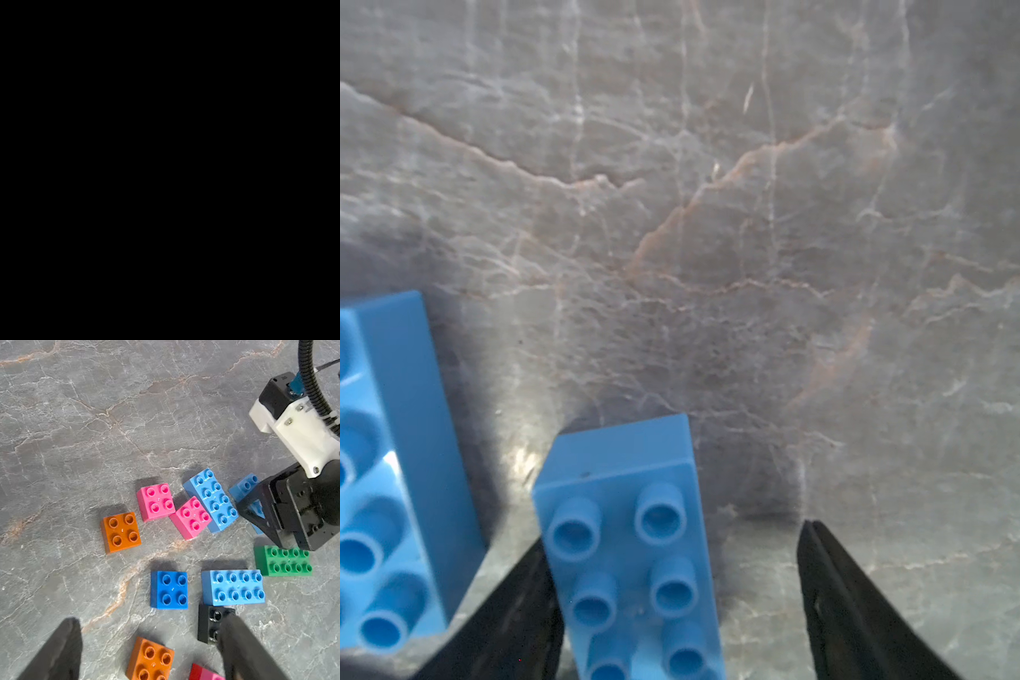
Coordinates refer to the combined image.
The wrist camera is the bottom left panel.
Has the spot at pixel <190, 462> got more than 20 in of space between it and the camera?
no
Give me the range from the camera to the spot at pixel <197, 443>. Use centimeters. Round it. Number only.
35
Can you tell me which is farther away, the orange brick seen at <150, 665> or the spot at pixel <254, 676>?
orange brick seen at <150, 665>
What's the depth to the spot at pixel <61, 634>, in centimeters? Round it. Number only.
8
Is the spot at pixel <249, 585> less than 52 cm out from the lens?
yes
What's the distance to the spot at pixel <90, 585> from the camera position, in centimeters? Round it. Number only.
26
